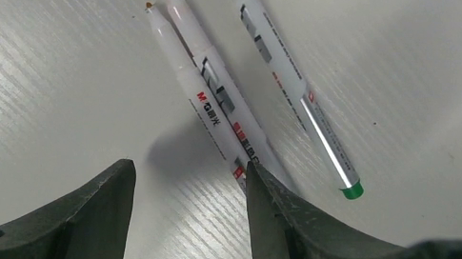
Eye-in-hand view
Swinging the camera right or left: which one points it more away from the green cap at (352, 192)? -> Left
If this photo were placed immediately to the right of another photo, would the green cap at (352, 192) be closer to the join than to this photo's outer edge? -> No
